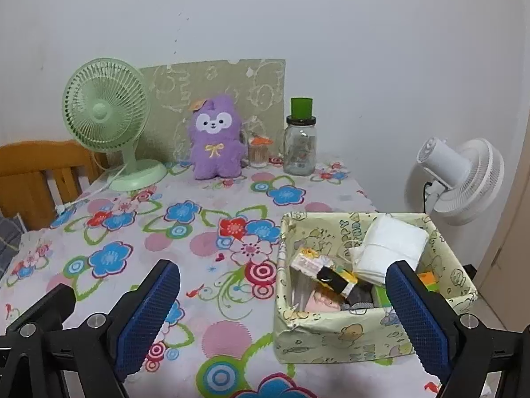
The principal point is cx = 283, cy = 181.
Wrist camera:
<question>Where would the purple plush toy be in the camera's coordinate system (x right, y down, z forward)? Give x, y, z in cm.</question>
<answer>[-15.3, -8.9, 64.5]</answer>
